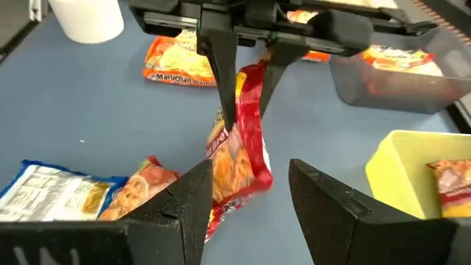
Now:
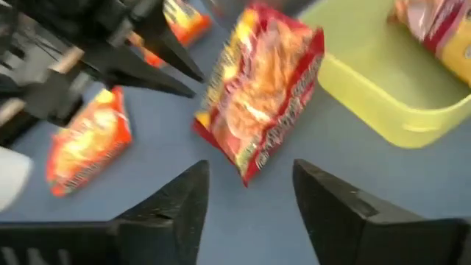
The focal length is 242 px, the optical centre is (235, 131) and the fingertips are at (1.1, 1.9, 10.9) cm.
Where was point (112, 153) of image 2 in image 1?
[206, 83]
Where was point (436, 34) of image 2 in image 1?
[451, 197]
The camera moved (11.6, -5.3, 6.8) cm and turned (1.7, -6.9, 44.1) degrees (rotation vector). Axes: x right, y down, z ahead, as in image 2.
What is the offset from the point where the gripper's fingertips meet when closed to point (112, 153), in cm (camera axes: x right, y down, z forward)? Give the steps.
Match in image 1: (206, 83)
Lens distortion: small
Without the rotation = (206, 83) rotated by (-1.7, 6.9, -44.1) degrees = (210, 113)
Disparity in x = 210 - 112 = 98 px
Pixels from centre = 210 - 235 = -25 px
Depth = (focal length · move right - pixels from centre · move ahead) / disparity = (242 · 11.6 - (-25) · 6.8) / 98 = (2807.2 - (-170)) / 98 = 2977.2 / 98 = 30.4 cm
Right of the camera ≈ -15.6 cm
Down from the camera ≈ 2.8 cm
Offset = (right, down, depth) - fingertips = (-15.6, 2.8, 30.4) - (1.1, 1.9, 10.9) = (-16.7, 0.9, 19.5) cm
Between the fingers? no
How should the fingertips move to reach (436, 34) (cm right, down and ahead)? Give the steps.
Match in image 1: (451, 197)
Lens distortion: small
Without the rotation = (451, 197) rotated by (-1.7, 6.9, -44.1) degrees = (493, 10)
Disparity in x = 493 - 436 = 57 px
Pixels from centre = 493 - 235 = 258 px
Depth = (focal length · move right - pixels from centre · move ahead) / disparity = (242 · 11.6 - 258 · 6.8) / 57 = (2807.2 - 1754.4) / 57 = 1052.8 / 57 = 18.5 cm
Right of the camera ≈ 15.6 cm
Down from the camera ≈ -7.5 cm
Offset = (right, down, depth) - fingertips = (15.6, -7.5, 18.5) - (1.1, 1.9, 10.9) = (14.5, -9.4, 7.6) cm
Between the fingers? no
